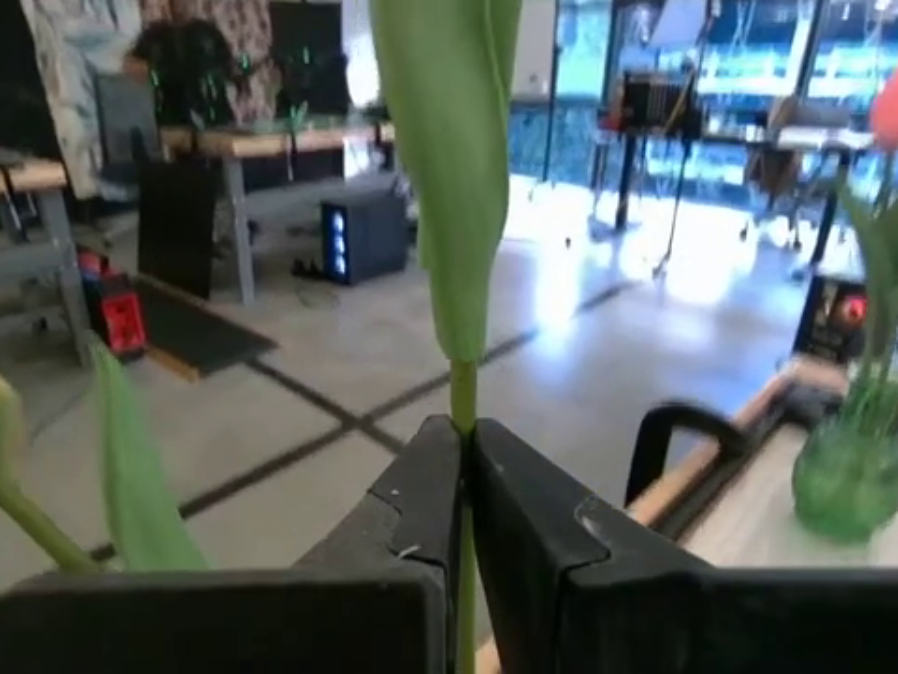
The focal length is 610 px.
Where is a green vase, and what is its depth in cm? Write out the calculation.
Position in the image: (854, 461)
Opposite edges: (850, 388), (850, 542)
Apparent size = 542 - 388 = 154 px
Real size: about 12.2 cm
Depth = focal length * real size / apparent size = 610 * 12.2 / 154 = 48.3 cm
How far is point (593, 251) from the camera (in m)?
4.230
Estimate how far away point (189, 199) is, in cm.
337.8
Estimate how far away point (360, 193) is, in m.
3.542
